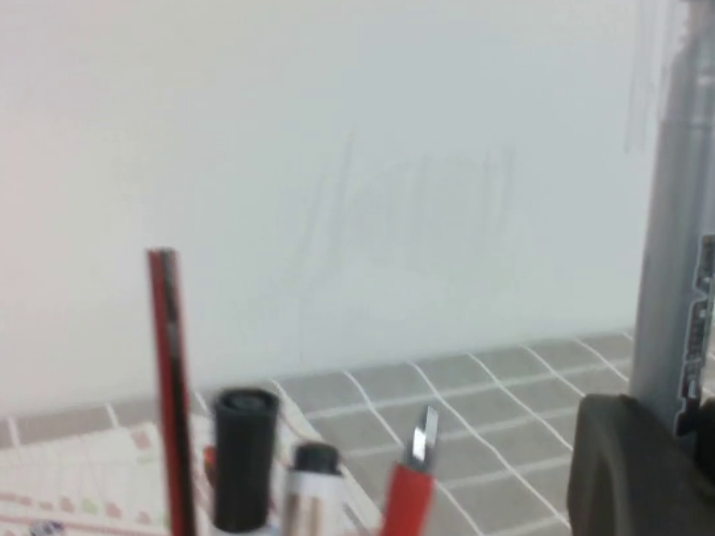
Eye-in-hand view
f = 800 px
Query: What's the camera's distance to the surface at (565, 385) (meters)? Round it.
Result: Depth: 0.54m.
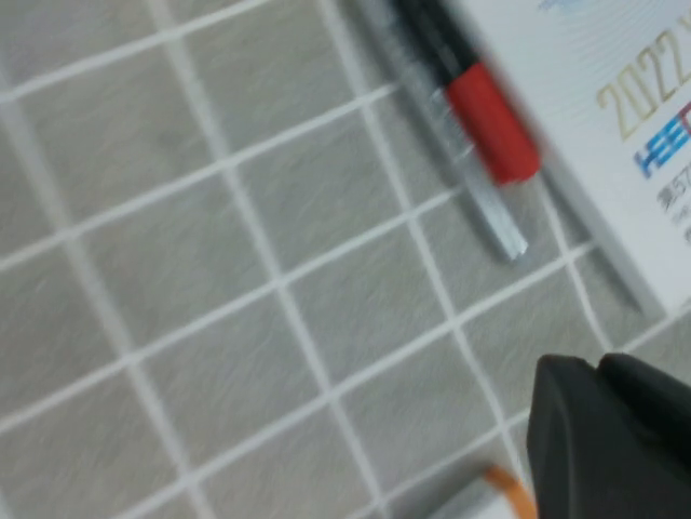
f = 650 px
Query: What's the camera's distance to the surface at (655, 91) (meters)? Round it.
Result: Depth: 0.23m.
